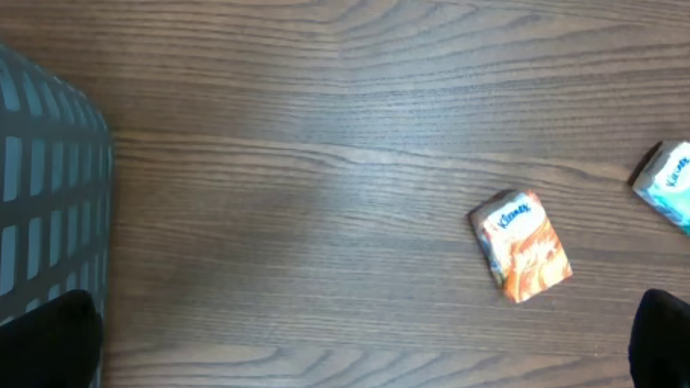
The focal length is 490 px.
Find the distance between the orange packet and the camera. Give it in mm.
About 375 mm
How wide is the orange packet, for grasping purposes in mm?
About 53 mm
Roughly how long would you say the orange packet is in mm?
About 79 mm
